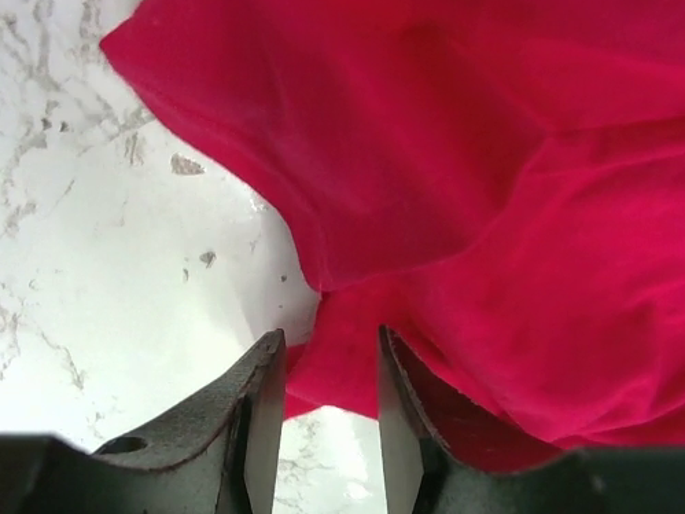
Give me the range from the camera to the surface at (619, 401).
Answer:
190 mm
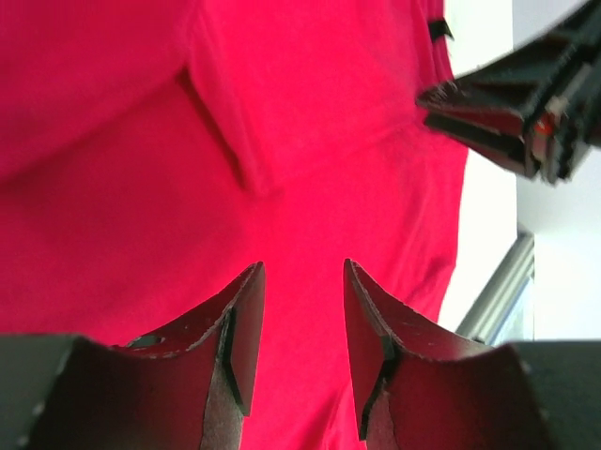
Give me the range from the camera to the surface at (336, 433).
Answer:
259 mm
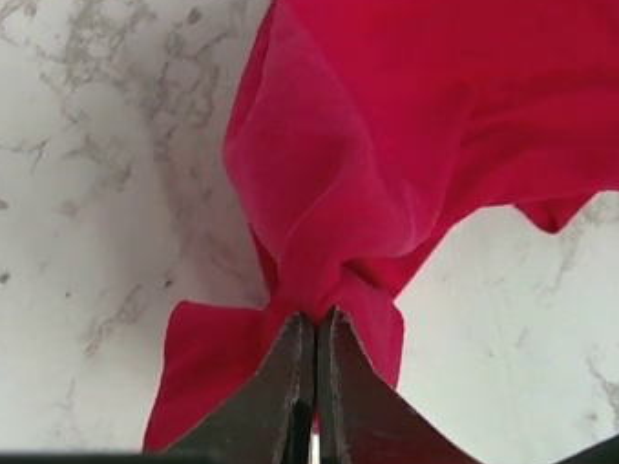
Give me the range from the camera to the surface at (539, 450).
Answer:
412 mm
